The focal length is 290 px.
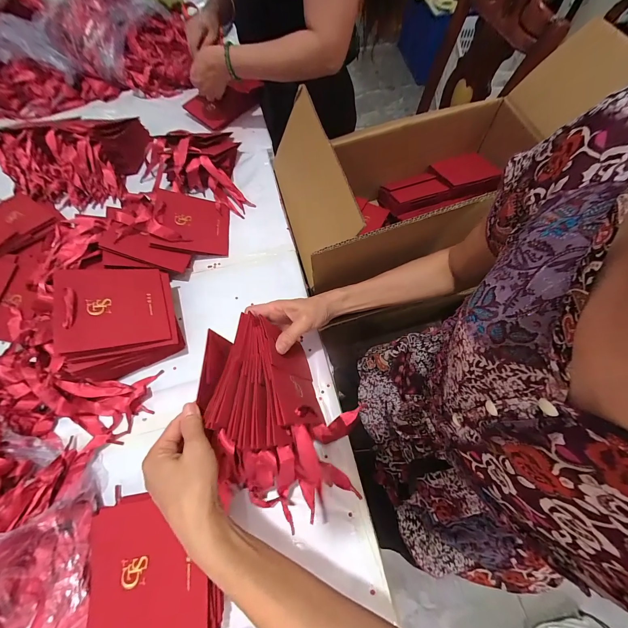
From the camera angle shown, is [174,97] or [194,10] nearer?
[174,97]

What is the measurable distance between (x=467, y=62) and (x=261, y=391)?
4.129 ft

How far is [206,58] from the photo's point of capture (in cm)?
63.8

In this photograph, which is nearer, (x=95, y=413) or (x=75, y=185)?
(x=95, y=413)

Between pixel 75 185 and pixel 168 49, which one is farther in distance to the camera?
pixel 168 49

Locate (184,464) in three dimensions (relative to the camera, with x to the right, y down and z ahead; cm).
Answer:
(-11.9, 13.8, 26.4)

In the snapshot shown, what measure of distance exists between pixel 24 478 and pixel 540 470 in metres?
0.611

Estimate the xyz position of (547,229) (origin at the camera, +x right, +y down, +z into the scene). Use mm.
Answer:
(169, -61, 209)

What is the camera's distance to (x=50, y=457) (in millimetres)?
421

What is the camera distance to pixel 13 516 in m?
0.368

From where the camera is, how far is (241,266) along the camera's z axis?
57.1 cm

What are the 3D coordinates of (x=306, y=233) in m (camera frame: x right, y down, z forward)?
(-0.023, -0.240, 0.858)

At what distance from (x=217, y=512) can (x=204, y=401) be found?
0.373 feet

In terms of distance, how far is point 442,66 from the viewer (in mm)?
994

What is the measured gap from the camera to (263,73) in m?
0.622

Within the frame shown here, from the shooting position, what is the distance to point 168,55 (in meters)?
0.901

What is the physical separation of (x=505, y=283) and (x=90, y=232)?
633 millimetres

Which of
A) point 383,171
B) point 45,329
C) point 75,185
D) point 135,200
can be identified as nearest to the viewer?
point 45,329

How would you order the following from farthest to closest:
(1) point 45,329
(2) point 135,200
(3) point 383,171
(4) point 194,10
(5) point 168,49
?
1. (4) point 194,10
2. (5) point 168,49
3. (3) point 383,171
4. (2) point 135,200
5. (1) point 45,329

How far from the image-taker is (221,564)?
21.9cm

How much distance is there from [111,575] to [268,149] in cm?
81.9

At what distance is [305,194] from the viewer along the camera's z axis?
2.553ft

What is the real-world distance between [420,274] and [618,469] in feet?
1.038
